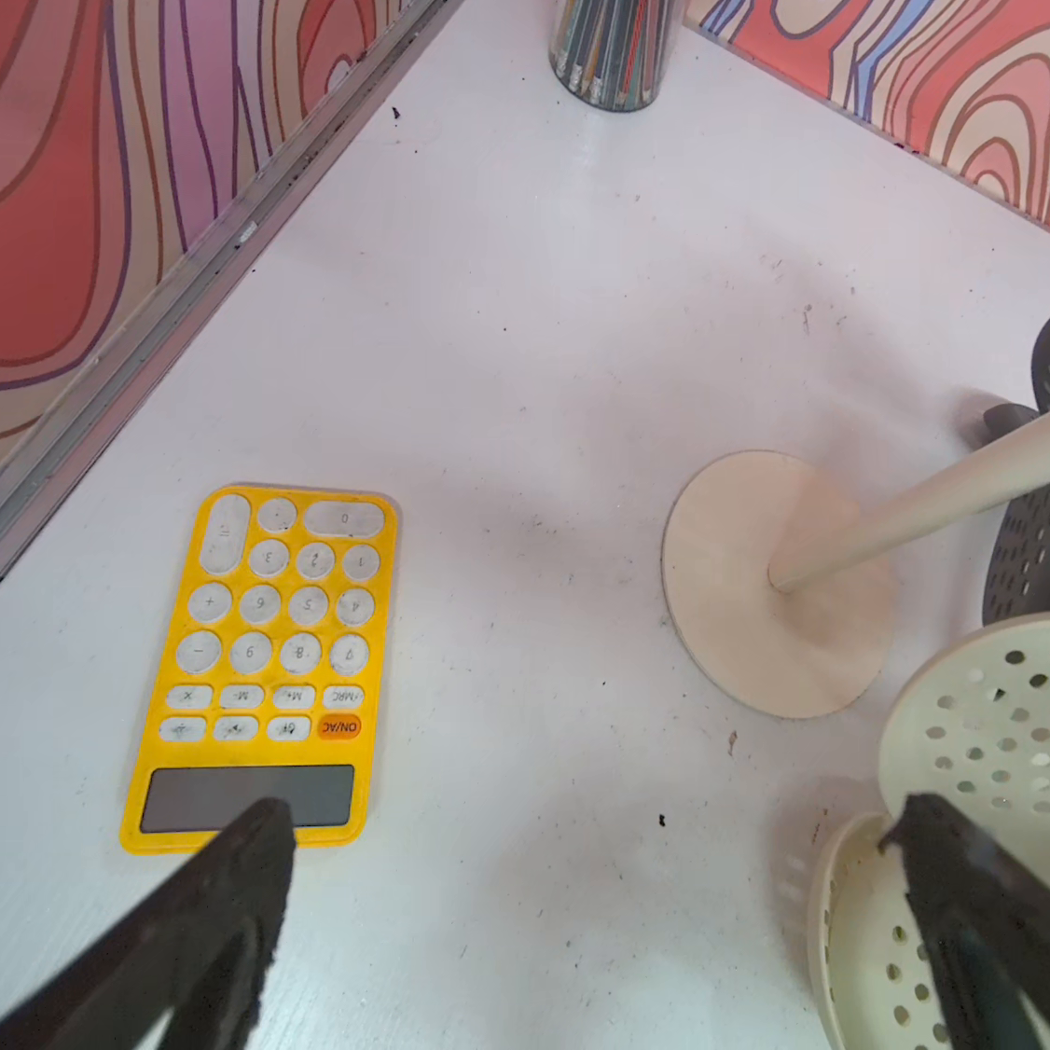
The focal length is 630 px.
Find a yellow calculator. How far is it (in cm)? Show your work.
Location: (267, 668)
Endpoints: (160, 663), (381, 687)
Apparent size = √((381 − 160)² + (687 − 663)²) = 222 px
True size ≈ 8.7 cm
Distance from the camera = focal length × true size / apparent size = 630 × 8.7 / 222 = 24.7 cm
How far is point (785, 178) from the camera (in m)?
0.466
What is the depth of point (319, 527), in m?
0.288
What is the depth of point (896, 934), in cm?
25.2
